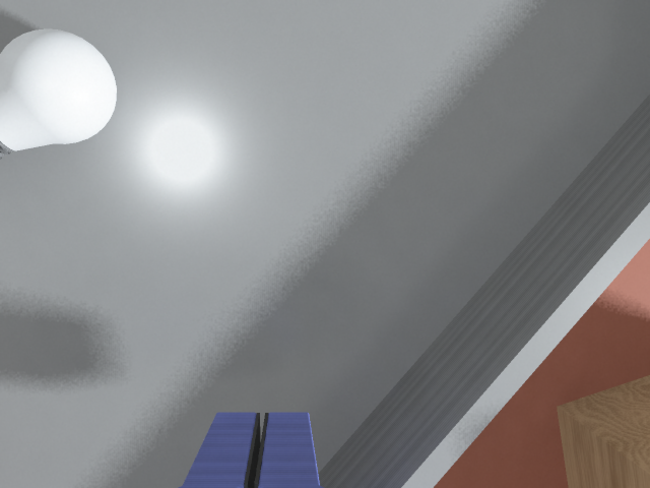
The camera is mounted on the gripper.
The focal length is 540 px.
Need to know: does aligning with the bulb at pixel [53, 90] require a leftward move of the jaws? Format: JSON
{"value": true}
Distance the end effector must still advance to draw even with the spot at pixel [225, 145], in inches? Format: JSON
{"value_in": 1.2}
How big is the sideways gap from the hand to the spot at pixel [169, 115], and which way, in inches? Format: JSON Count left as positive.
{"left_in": 0.8}
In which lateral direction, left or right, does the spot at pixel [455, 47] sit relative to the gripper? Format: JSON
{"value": "right"}
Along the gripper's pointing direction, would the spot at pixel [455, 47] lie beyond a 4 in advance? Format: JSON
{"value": false}
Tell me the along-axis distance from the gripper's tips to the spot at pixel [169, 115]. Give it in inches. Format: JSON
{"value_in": 1.1}
